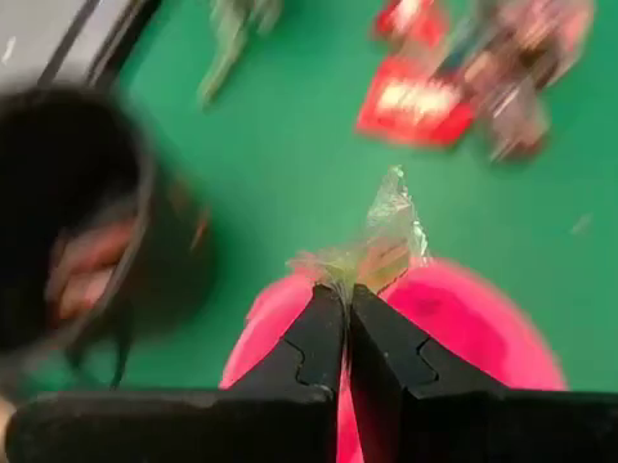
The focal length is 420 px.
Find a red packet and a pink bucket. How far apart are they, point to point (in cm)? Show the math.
Red packet: pixel (417, 113), depth ≈ 33.6 cm
Pink bucket: pixel (446, 300), depth ≈ 19.8 cm
Offset across the image ≈ 13.3 cm
Depth offset = 33.6 - 19.8 = 13.8 cm
Total distance = √(offset across the image² + depth offset²) = √(13.3² + 13.8²) = 19.2 cm
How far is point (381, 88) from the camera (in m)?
0.35
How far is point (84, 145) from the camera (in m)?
0.30
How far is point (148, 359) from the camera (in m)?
0.33
